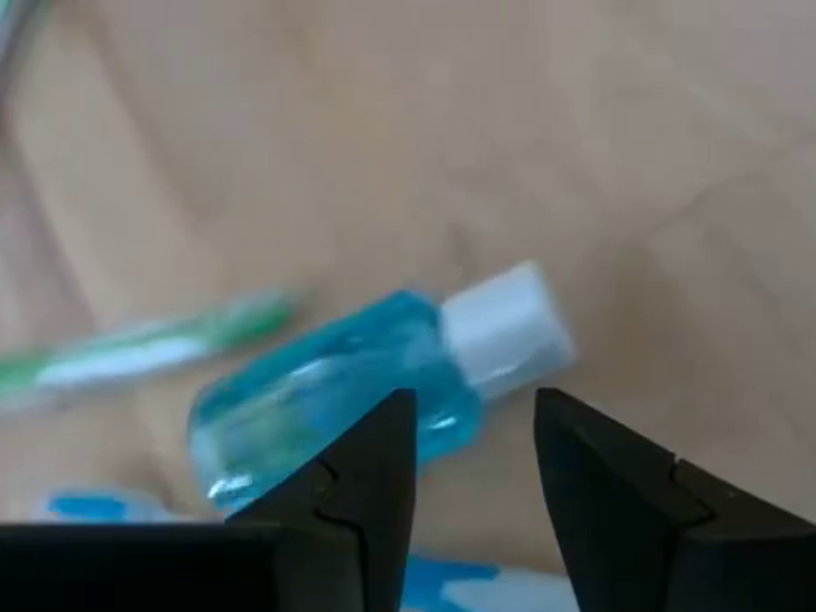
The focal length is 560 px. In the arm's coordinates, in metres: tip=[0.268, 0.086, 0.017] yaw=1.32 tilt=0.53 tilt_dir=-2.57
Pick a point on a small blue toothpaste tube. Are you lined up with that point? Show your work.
Small blue toothpaste tube: at (341, 396)
Going straight down, the gripper lands at: (483, 403)
Gap right in the image ≈ -0.029 m
Gap up in the image ≈ 0.001 m
Image right, in the arm's axes = (cos(yaw), sin(yaw)) = (cos(1.32), sin(1.32)) = (0.248, 0.969)
Image up, in the arm's axes = (-sin(yaw), cos(yaw)) = (-0.969, 0.248)
Move = gap right × image right + gap up × image up = -0.029 × (0.248, 0.969) + 0.001 × (-0.969, 0.248) = (-0.008, -0.028) m
New position = tip + move = (0.268, 0.086) + (-0.008, -0.028) = (0.260, 0.058) m
Length of the move = √((-0.008)² + (-0.028)²) = 0.029 m
Lined up (within 0.02 m)? 0.029 ≥ 0.02, so no
